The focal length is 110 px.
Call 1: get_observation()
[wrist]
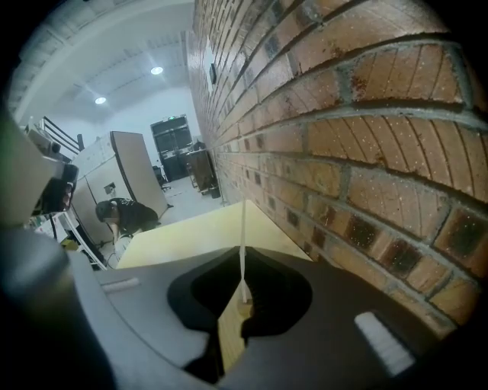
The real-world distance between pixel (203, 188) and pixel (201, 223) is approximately 2.3 metres.
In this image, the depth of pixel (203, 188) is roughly 2.6 metres.
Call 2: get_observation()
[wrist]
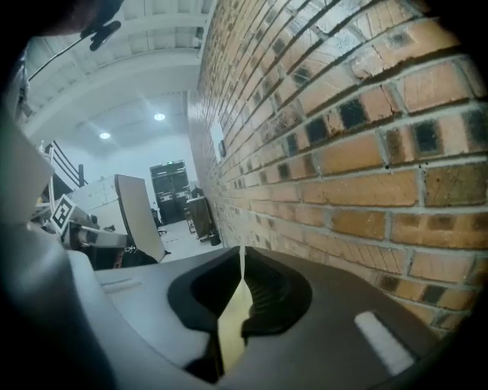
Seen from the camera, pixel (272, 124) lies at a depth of 0.3 metres.
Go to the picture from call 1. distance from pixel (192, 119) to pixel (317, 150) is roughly 5.9 metres
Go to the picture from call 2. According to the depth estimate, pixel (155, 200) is 4.5 metres from the camera.
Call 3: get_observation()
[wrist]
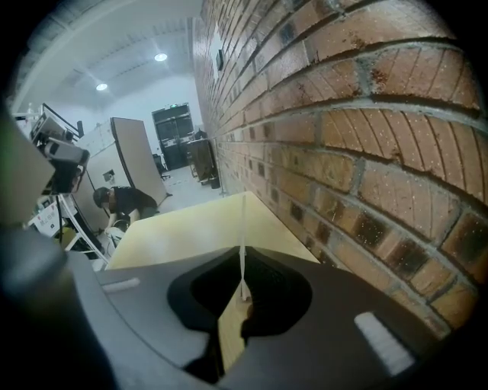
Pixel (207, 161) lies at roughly 2.5 metres from the camera.
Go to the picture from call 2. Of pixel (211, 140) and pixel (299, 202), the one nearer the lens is pixel (299, 202).
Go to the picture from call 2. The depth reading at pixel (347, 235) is 0.2 metres.
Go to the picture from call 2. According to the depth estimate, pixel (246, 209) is 0.6 metres from the camera.
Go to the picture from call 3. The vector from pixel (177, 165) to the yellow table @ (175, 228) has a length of 5.6 metres.
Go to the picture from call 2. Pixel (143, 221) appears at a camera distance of 1.8 metres.
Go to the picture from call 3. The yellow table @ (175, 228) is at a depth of 0.4 metres.
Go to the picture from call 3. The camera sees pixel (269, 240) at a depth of 0.3 metres.
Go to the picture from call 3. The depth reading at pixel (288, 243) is 0.3 metres.
